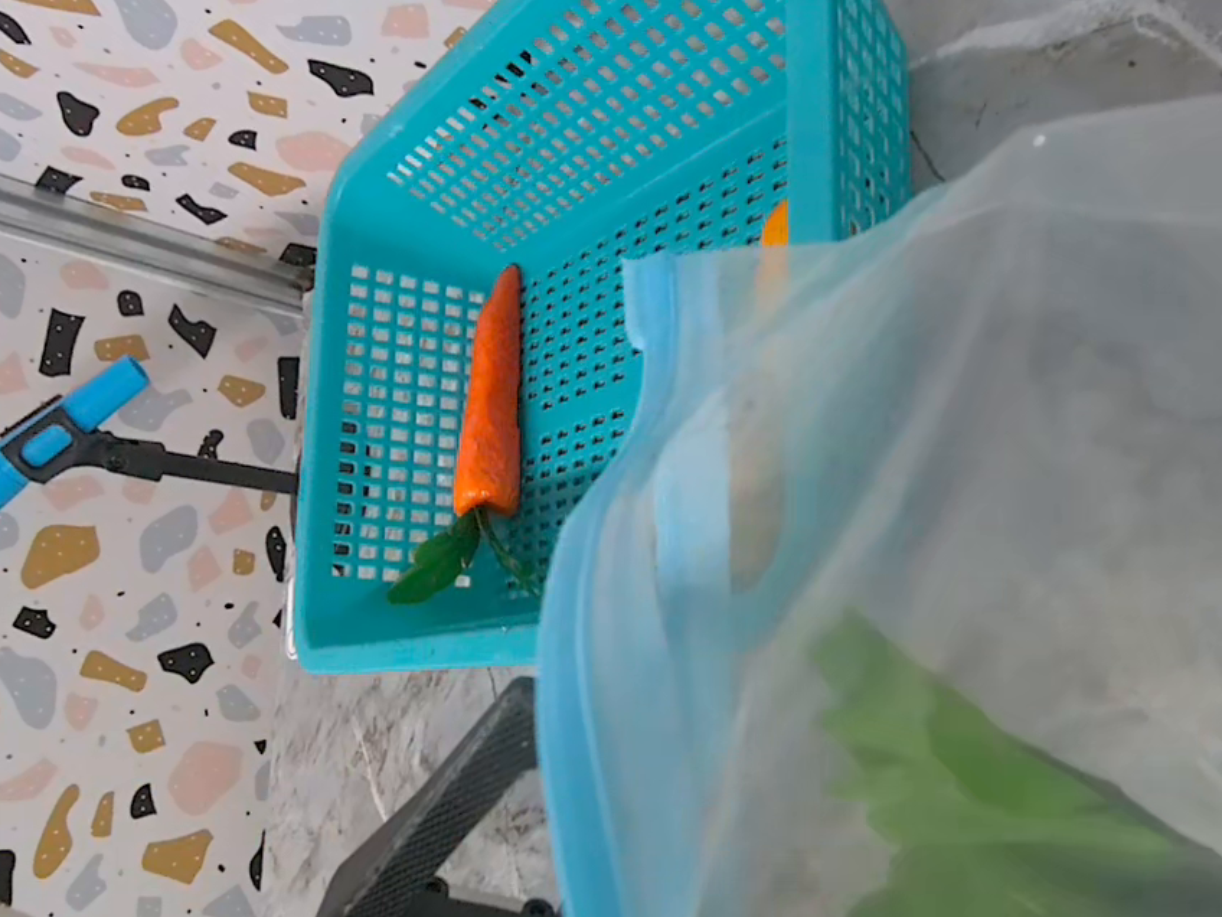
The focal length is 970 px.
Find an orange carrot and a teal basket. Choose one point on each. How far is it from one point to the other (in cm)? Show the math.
Orange carrot: pixel (486, 472), depth ≈ 51.4 cm
Teal basket: pixel (679, 81), depth ≈ 41.7 cm
Difference in the image plane ≈ 17.8 cm
Depth difference = 51.4 - 41.7 = 9.7 cm
Distance = sqrt(difference in the image plane^2 + depth difference^2) = sqrt(17.8^2 + 9.7^2) = 20.3 cm
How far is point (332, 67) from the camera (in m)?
0.609
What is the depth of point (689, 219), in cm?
45.7
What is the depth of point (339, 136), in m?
0.683
